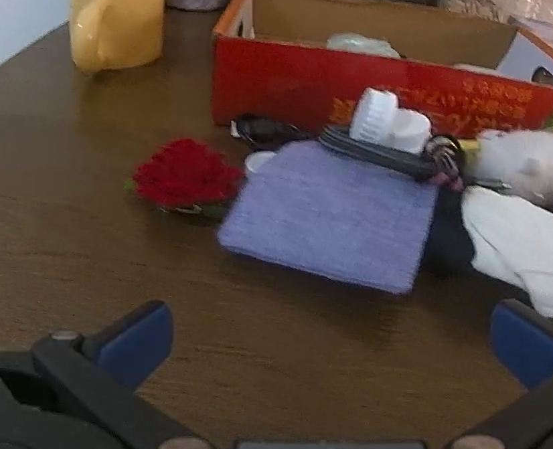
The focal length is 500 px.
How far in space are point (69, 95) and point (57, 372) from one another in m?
0.374

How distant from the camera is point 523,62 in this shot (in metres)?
0.499

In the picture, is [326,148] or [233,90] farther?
[233,90]

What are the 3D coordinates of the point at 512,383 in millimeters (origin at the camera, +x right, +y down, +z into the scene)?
(106, 76, 204)

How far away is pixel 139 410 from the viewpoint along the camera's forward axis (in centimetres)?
7.3

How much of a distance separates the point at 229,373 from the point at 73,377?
0.421 feet

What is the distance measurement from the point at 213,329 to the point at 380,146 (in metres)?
0.139

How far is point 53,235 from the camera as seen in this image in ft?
0.849

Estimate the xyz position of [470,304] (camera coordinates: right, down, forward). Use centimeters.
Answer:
(9.9, 4.3, 24.4)

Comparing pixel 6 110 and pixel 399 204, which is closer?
pixel 399 204

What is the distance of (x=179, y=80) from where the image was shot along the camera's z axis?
44.4 centimetres

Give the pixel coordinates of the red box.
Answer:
[404,100]

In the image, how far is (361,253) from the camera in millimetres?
231

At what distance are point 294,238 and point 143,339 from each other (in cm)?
13.3

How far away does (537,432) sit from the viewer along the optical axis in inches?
2.42

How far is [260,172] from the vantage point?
276 millimetres

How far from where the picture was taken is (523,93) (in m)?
0.337

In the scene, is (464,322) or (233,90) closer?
(464,322)
